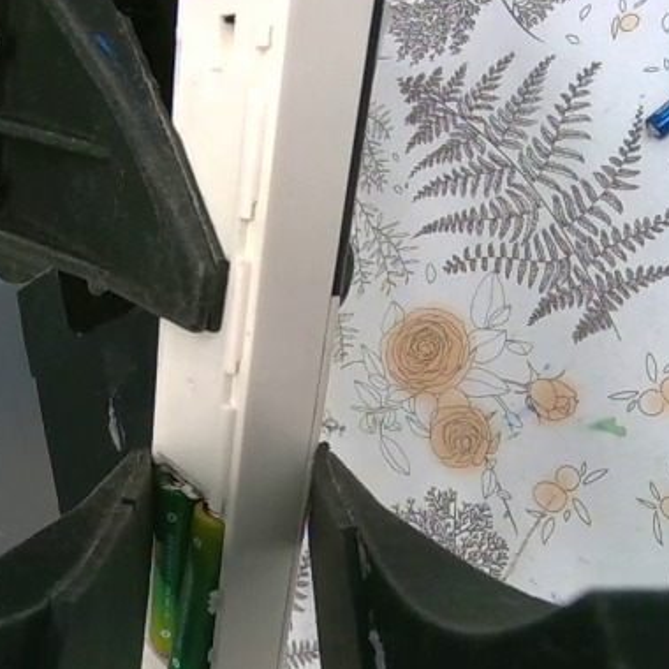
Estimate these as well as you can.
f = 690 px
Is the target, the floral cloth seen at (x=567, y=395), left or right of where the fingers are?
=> Right
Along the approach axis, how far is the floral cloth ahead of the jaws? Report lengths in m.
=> Approx. 0.091 metres
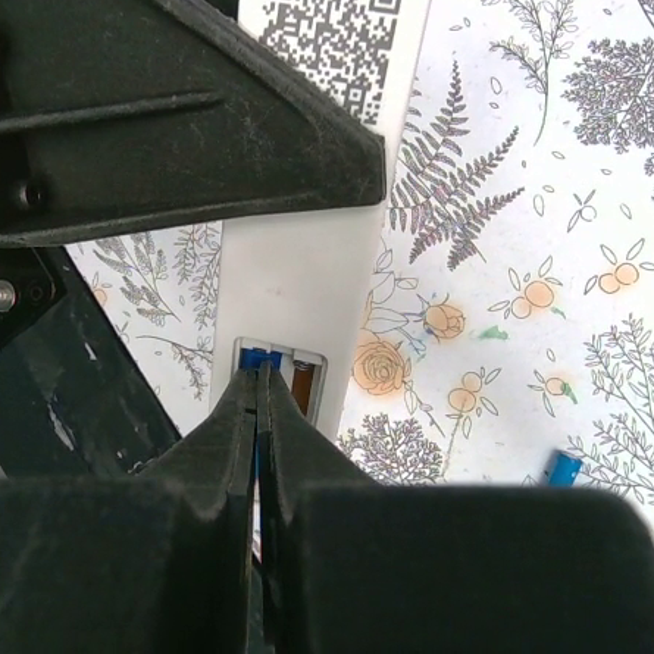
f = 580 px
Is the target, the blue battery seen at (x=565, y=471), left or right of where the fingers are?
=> Right
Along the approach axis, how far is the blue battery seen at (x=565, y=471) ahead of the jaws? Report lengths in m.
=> Approx. 0.029 metres
